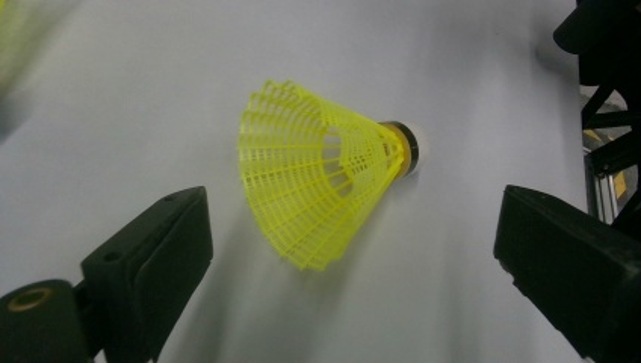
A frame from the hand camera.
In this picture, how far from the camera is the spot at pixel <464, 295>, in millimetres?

143

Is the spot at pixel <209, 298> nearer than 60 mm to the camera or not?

no

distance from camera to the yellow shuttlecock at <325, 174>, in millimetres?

146

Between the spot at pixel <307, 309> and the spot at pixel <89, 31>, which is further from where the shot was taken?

spot at pixel <89, 31>

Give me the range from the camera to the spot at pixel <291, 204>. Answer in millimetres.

139

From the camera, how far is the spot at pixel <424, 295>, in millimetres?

138

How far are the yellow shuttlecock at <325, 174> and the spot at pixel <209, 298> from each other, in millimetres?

68

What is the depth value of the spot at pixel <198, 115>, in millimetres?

151

